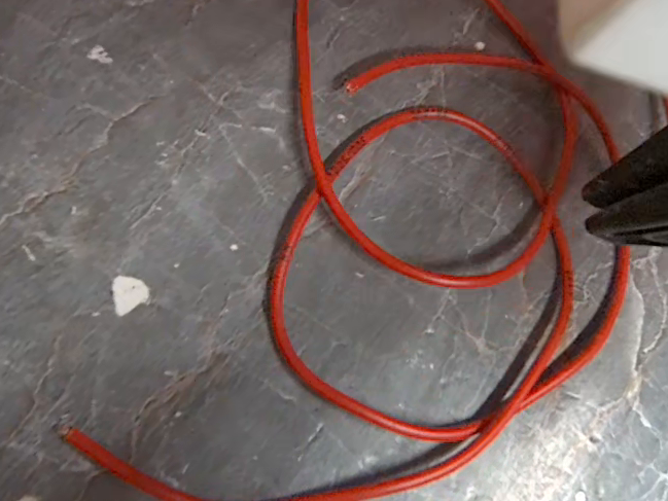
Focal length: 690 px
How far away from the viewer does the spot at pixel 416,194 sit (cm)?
around 19.7 cm
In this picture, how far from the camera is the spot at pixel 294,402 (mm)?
around 176 mm
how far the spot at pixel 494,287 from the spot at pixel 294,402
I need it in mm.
around 64 mm
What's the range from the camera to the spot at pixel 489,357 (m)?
around 0.192 m
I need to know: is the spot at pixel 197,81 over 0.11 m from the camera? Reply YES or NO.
YES
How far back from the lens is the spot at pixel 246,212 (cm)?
around 18.2 cm
